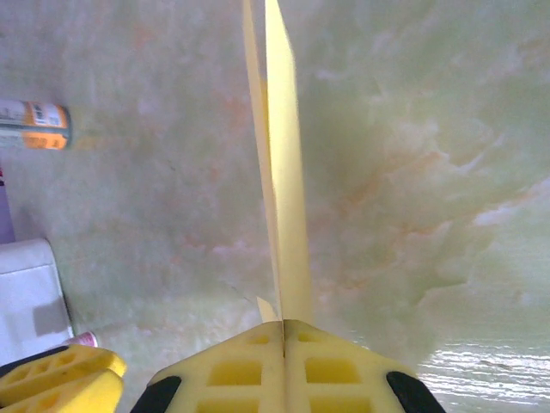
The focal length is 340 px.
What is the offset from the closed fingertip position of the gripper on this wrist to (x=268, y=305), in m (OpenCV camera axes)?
(-0.008, 0.031, 0.136)

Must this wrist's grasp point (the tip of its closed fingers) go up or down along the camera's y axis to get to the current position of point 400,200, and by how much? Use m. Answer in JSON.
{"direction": "up", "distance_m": 0.040}

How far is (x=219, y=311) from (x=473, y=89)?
0.723 feet

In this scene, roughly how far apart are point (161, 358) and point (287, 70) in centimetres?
28.7

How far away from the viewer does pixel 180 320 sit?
296 millimetres

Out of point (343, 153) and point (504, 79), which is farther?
point (343, 153)

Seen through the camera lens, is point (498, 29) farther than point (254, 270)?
No

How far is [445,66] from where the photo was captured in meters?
0.148

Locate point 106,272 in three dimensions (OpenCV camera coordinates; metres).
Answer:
(-0.195, 0.074, 0.379)

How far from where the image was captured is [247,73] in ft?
0.715

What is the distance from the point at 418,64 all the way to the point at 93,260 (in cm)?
39.7

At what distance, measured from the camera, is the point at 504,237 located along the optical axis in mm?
141

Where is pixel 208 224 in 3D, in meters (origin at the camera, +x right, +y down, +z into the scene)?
(-0.053, 0.014, 0.258)

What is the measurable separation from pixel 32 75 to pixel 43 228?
21.6cm

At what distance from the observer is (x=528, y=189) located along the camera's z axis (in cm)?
13.4

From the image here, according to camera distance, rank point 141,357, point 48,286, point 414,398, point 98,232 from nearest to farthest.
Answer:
point 414,398 → point 141,357 → point 98,232 → point 48,286

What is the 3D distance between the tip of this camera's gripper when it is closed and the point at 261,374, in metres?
0.028

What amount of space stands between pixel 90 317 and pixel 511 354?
444 millimetres

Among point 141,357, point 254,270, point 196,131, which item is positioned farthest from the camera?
point 141,357

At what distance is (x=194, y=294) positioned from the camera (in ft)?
0.916

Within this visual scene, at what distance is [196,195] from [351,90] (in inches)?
5.71

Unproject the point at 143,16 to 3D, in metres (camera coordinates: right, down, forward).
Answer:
(-0.114, -0.162, 0.282)

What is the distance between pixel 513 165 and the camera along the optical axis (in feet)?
0.447

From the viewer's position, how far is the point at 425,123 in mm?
155

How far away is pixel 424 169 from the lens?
0.158 metres

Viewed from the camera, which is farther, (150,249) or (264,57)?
(150,249)

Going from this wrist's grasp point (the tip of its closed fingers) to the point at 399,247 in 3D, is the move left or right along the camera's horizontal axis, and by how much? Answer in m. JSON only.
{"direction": "right", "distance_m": 0.060}
